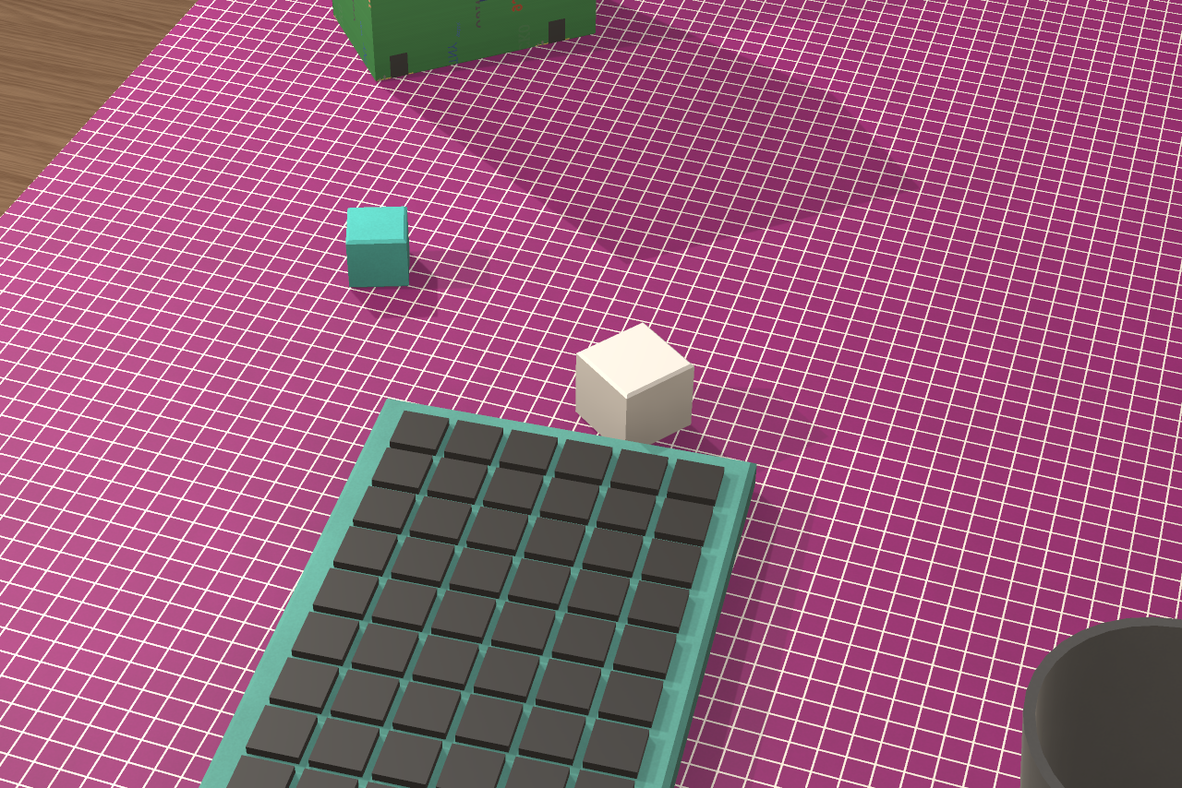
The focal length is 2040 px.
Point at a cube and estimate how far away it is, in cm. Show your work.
Location: (634, 387)
Edge pixels: (611, 338), (658, 439)
Size in the image = sqrt((658 - 611)**2 + (439 - 338)**2) = 111 px
Actual size ~ 3.9 cm
Distance from the camera = focal length * actual size / size in the image = 2040 * 3.9 / 111 = 71.7 cm
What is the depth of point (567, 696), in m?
0.602
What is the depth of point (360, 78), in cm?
87.8
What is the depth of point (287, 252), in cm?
78.7
